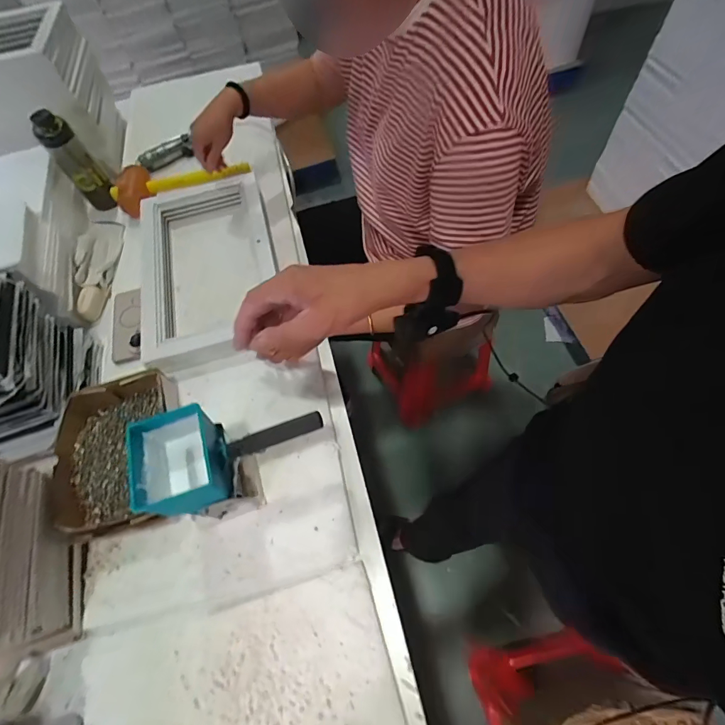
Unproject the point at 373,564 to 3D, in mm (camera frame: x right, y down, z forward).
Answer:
(16, 292, 579)

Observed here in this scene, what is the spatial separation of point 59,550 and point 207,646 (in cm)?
24.3

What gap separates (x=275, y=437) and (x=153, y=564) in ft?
0.92

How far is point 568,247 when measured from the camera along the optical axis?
392mm

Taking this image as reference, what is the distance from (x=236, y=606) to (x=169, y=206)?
83.6cm

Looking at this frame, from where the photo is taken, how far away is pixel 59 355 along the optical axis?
2.368 ft

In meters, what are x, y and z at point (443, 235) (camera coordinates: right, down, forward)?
(0.143, -0.224, 0.707)

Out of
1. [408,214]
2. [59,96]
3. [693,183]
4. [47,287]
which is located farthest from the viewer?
[59,96]

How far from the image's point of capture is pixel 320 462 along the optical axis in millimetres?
644

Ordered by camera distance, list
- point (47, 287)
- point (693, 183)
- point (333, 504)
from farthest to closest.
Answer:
point (47, 287)
point (333, 504)
point (693, 183)

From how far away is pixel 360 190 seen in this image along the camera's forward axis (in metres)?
0.84

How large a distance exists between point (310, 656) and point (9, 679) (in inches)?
15.51

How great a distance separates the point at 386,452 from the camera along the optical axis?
4.606 ft

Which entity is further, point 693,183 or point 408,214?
point 408,214

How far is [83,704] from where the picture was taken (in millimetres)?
531

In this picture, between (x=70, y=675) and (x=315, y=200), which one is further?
(x=315, y=200)

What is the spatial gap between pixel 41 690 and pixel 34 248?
744 millimetres

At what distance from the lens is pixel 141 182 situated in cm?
95.9

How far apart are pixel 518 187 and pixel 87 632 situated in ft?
2.92

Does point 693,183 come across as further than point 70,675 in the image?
No

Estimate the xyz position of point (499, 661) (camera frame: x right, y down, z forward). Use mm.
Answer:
(357, 781, 1048)

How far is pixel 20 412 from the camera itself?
2.099ft

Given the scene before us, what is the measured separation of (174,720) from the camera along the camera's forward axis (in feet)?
1.66
